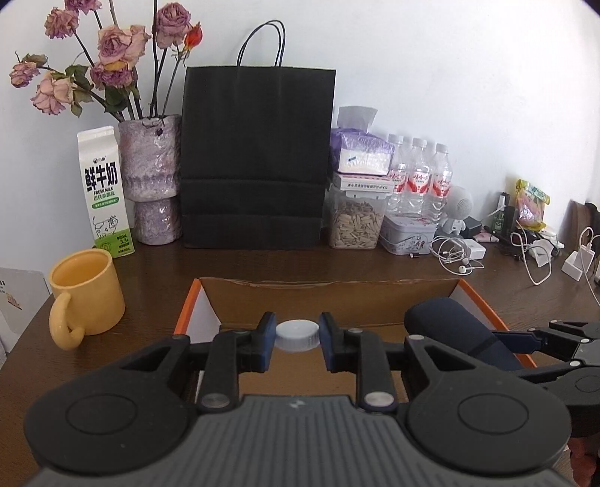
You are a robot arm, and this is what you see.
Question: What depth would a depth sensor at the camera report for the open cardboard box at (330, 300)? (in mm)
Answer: 316 millimeters

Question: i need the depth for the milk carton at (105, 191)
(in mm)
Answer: 381 millimeters

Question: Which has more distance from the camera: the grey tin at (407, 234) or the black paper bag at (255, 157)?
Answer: The grey tin

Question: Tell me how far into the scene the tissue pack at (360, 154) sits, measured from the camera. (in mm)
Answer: 438 millimeters

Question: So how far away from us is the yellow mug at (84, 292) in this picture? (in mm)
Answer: 246 millimeters

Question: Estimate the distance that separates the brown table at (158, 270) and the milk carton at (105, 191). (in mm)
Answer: 164 millimeters

